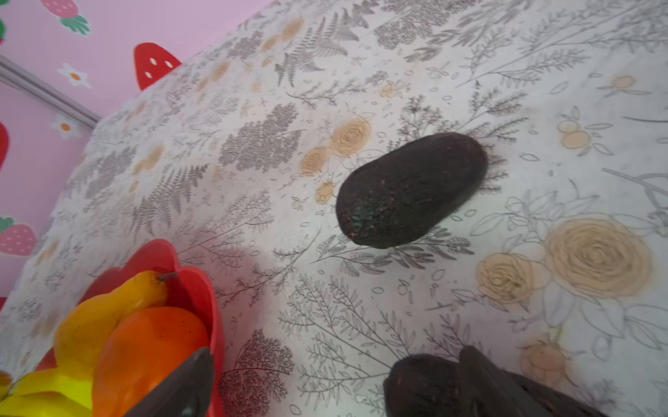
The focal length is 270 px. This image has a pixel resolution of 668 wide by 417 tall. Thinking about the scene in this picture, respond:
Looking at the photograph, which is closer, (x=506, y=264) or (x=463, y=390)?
(x=463, y=390)

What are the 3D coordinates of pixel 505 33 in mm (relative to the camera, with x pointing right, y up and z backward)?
(137, 130, -210)

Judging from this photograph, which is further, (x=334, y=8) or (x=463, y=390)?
(x=334, y=8)

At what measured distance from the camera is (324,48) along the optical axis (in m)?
0.328

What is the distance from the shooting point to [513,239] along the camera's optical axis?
0.152m

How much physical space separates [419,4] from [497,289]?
0.894 feet

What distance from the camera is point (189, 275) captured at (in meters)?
0.203

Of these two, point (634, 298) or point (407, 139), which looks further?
point (407, 139)

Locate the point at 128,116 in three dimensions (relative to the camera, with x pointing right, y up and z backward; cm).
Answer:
(-46.4, 19.4, -60.6)

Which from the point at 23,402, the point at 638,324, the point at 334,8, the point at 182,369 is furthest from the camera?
the point at 334,8

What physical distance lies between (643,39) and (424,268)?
187 mm

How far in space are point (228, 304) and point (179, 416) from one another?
172 millimetres

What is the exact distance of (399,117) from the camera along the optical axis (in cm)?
22.8

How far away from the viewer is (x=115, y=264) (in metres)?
0.368

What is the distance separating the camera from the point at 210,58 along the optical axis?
1.649 ft

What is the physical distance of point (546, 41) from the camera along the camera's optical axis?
190mm

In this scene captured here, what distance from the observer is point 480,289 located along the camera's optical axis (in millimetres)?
151

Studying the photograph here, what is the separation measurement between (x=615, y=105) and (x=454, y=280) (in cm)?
13.4

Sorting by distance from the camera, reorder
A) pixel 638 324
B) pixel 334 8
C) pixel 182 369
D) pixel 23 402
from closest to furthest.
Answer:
pixel 182 369 < pixel 638 324 < pixel 23 402 < pixel 334 8

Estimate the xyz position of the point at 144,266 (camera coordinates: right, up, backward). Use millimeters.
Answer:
(-176, -50, -248)

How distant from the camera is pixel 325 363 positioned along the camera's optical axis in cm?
17.6

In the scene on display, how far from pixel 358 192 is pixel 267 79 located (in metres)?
0.281

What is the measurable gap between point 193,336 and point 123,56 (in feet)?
2.246
